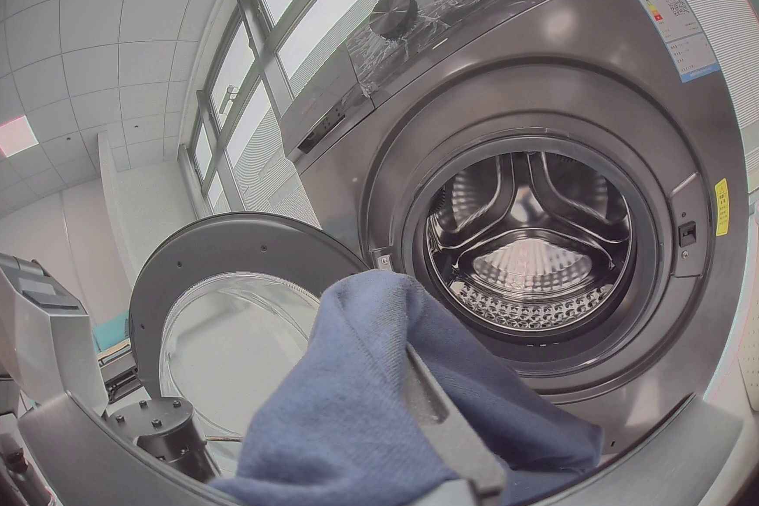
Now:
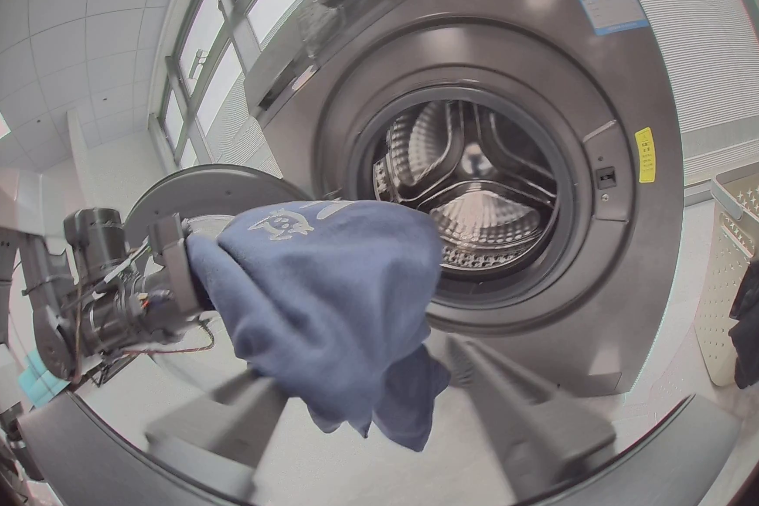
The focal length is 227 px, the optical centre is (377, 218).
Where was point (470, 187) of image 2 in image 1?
[520, 234]
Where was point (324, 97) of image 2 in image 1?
[379, 142]
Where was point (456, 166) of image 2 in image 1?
[506, 212]
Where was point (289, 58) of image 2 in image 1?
[337, 96]
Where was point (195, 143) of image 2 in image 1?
[223, 176]
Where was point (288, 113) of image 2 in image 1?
[334, 157]
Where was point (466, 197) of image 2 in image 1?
[516, 245]
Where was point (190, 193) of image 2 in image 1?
[220, 244]
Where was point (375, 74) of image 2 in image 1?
[442, 118]
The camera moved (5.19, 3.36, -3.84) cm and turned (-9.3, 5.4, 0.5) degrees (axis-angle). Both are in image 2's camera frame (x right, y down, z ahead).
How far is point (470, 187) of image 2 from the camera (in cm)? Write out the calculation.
Same point in image 1: (520, 234)
Lens distortion: too large to triangulate
Depth ≈ 53.6 cm
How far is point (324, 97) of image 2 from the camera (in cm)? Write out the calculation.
Same point in image 1: (379, 142)
Lens distortion: too large to triangulate
Depth ≈ 29.8 cm
